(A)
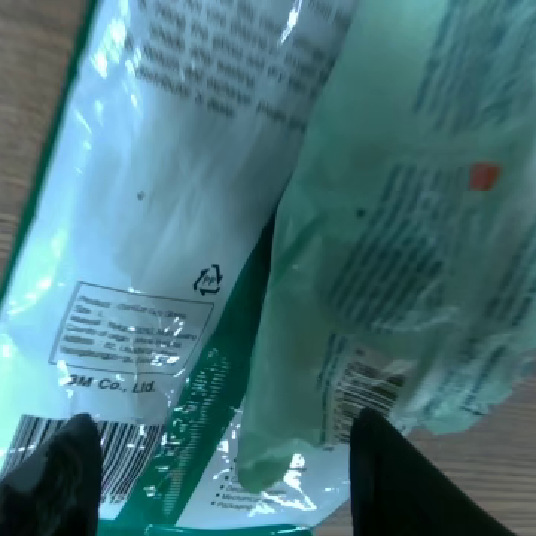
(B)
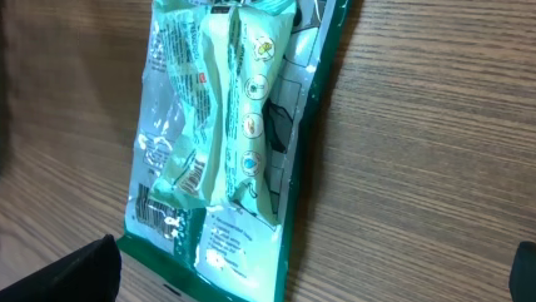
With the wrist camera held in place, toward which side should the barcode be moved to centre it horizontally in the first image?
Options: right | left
left
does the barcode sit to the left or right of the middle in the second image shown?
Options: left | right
left
